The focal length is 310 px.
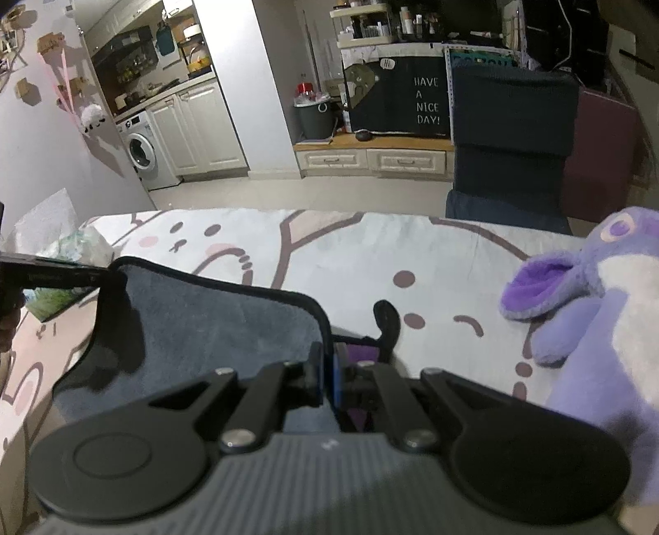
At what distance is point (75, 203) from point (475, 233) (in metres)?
1.144

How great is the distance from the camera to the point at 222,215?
40.4 centimetres

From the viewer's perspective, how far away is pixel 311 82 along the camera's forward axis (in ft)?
6.077

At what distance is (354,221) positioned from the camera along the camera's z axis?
33.3 cm

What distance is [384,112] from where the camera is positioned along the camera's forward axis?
1615mm

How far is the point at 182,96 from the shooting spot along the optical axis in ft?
5.971

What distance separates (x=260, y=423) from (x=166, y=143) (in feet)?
9.304

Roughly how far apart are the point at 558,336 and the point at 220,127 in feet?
7.711

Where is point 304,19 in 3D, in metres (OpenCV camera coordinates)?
(-0.165, -1.779, 1.525)

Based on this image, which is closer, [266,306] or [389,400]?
[389,400]

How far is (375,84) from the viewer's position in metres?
1.495

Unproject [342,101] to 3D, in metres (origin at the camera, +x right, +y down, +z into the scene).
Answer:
(0.088, -1.180, 1.792)

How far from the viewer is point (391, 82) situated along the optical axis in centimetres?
144.8

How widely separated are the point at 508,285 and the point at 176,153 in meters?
2.765

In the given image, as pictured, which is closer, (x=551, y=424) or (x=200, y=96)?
(x=551, y=424)

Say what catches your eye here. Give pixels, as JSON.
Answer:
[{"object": "purple plush toy", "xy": [597, 296]}]

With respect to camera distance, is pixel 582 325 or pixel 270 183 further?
pixel 270 183

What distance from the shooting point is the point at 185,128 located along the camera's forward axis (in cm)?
204.0
